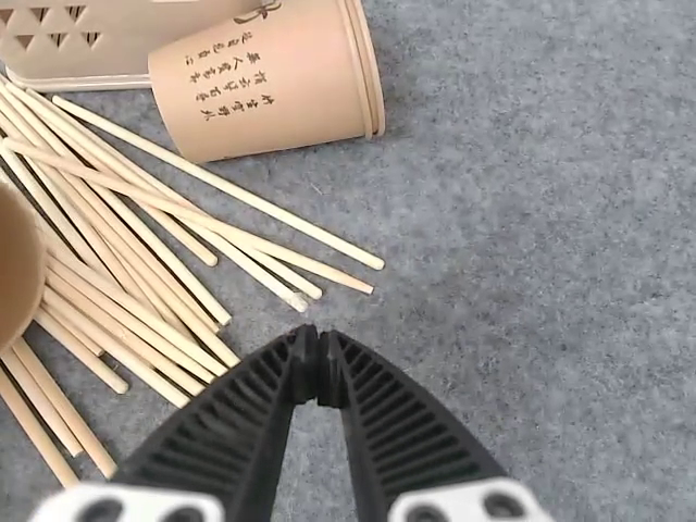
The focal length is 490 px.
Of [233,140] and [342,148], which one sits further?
[342,148]

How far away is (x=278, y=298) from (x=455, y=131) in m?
0.13

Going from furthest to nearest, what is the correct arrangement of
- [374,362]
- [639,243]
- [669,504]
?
[639,243] > [669,504] > [374,362]

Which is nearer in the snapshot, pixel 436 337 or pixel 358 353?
pixel 358 353

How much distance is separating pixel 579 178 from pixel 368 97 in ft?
0.40

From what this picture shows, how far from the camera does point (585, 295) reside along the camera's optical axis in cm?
23.3

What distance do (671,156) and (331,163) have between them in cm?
17.9

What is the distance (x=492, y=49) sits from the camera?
0.28 metres

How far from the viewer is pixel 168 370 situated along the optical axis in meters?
0.21

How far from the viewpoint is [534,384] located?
0.716ft

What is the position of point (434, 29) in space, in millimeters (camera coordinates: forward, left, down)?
(284, -44, -134)

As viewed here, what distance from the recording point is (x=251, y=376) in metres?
0.11

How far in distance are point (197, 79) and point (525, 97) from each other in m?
0.17

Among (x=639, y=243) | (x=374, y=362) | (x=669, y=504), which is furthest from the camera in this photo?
(x=639, y=243)

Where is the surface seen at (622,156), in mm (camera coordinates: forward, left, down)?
(258, -139, -56)

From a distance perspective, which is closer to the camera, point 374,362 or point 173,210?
point 374,362

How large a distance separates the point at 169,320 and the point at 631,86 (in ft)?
0.89

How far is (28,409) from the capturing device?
0.675 feet

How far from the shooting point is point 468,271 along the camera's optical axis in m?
0.23

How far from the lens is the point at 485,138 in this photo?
0.26 m

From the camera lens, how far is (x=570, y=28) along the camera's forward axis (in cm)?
28.6

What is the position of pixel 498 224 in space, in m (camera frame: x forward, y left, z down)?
(0.244, -0.070, -0.019)

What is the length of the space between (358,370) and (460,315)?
0.12 metres
